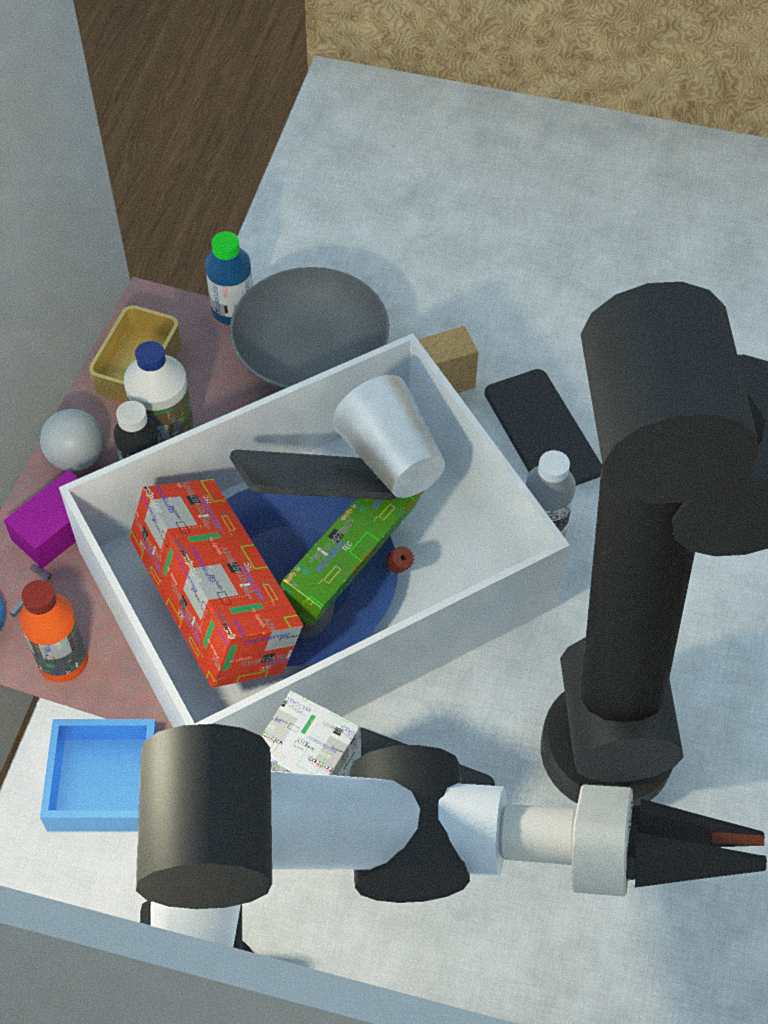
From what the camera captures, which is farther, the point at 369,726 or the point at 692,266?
the point at 692,266

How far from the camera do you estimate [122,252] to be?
96.00 inches

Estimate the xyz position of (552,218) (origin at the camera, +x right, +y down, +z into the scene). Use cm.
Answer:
(20.7, -36.0, 181.3)

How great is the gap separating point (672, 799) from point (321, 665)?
36.2cm

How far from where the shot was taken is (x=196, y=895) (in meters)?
0.929

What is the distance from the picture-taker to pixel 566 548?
55.76 inches

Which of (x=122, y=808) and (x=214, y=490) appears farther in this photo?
(x=214, y=490)

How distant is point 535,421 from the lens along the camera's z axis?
1.635 meters

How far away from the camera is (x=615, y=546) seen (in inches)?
41.76

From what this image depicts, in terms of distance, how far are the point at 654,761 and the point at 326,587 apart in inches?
13.59

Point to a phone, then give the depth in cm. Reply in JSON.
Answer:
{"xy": [541, 423], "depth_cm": 163.3}

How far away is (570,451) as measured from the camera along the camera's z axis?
161.3cm

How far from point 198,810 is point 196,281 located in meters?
2.205

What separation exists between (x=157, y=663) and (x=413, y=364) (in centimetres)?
44.3

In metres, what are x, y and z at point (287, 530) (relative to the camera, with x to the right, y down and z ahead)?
(-0.101, 0.019, 1.555)

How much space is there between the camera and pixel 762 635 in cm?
150.0

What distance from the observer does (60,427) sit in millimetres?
1553

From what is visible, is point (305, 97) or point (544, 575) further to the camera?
point (305, 97)
